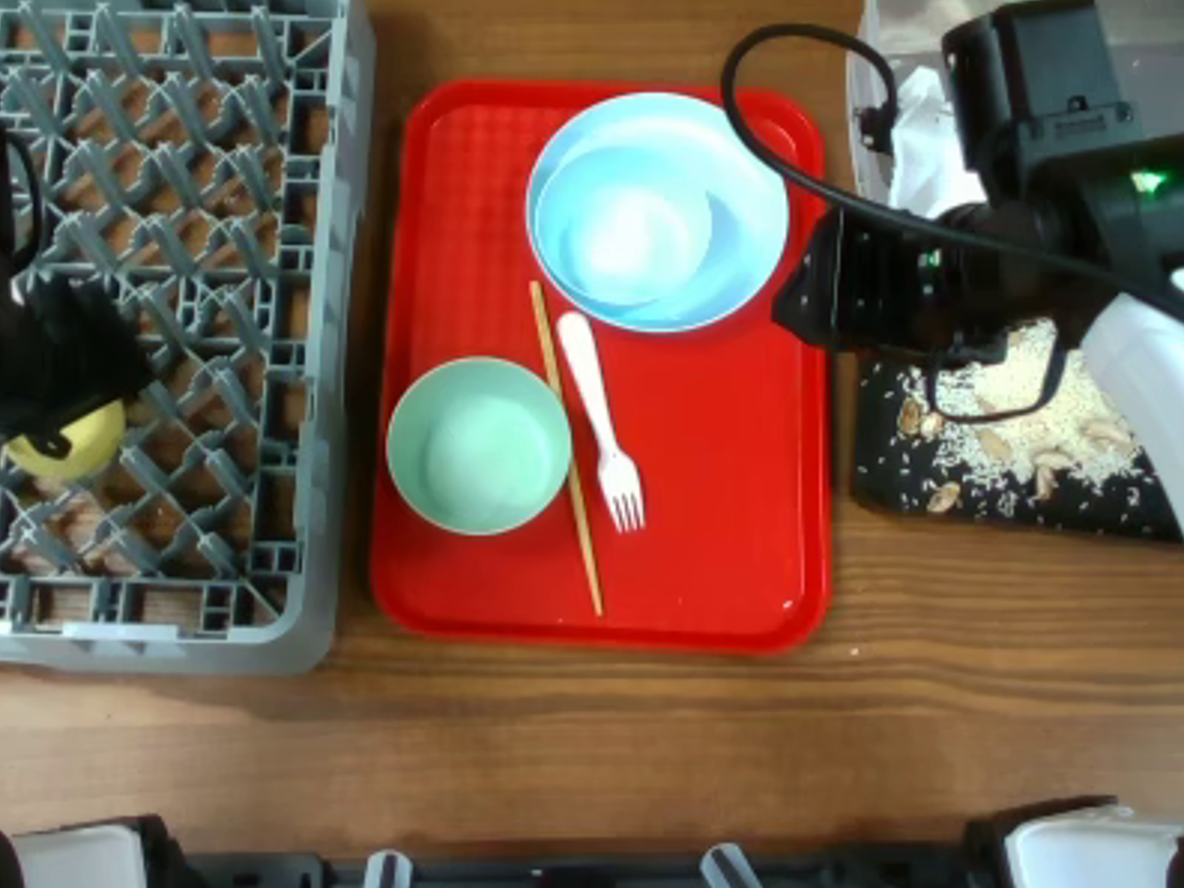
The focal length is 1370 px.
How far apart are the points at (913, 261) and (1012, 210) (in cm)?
11.7
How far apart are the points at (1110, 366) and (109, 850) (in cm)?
49.4
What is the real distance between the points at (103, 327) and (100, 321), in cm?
0.4
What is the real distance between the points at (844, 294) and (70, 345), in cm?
39.3
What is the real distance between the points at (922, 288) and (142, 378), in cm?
40.3
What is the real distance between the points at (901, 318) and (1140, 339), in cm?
17.6
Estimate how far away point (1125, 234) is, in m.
0.470
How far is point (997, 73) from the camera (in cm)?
56.0
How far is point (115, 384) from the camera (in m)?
0.709
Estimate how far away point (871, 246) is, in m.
0.643
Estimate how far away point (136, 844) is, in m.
0.680
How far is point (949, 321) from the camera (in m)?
0.616
